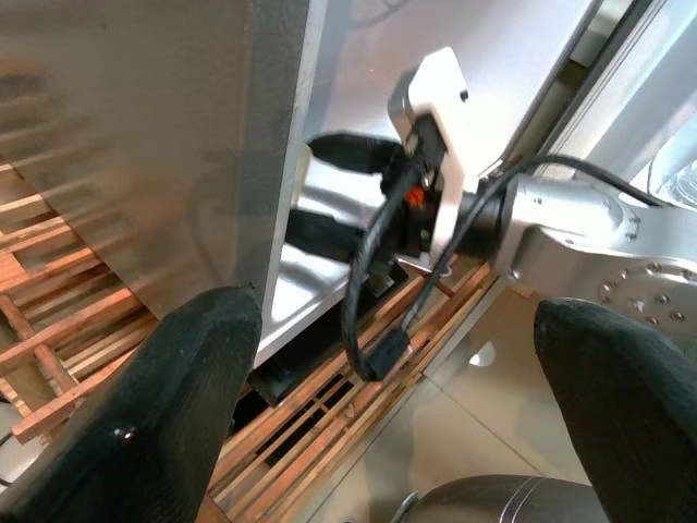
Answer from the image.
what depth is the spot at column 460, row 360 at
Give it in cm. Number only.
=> 108.1
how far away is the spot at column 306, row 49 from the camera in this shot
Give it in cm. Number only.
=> 12.1
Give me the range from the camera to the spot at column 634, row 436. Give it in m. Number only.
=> 0.069
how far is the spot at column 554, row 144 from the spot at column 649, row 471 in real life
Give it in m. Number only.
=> 0.451
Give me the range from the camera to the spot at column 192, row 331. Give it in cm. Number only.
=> 7.2
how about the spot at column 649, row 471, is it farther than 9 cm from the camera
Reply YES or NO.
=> NO
